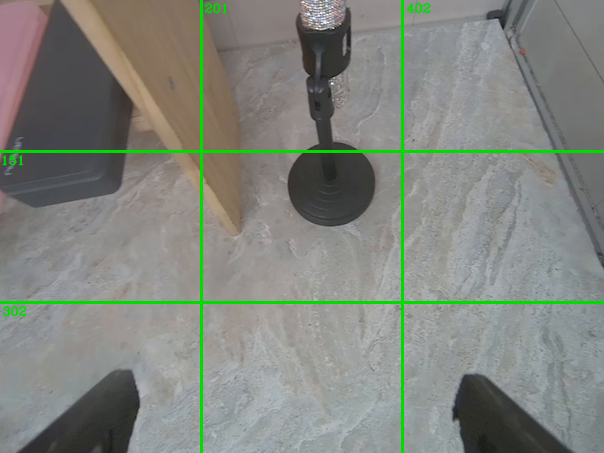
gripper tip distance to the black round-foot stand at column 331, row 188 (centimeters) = 33.8
